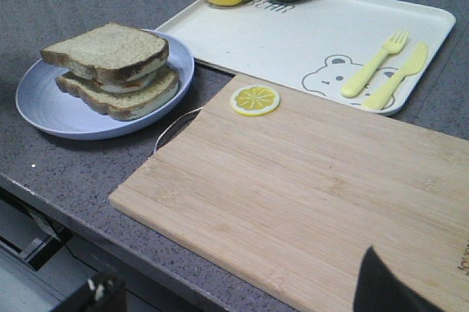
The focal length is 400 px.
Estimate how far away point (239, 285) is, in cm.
34.0
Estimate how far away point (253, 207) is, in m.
0.37
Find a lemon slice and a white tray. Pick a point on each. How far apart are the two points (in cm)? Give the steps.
Lemon slice: at (254, 100), depth ~ 47.2 cm
White tray: at (298, 40), depth ~ 58.3 cm
Offset in the image plane ~ 12.9 cm
Depth offset = 58.3 - 47.2 = 11.1 cm
Distance = sqrt(offset in the image plane**2 + depth offset**2) = sqrt(12.9**2 + 11.1**2) = 17.0 cm
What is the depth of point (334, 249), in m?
0.34
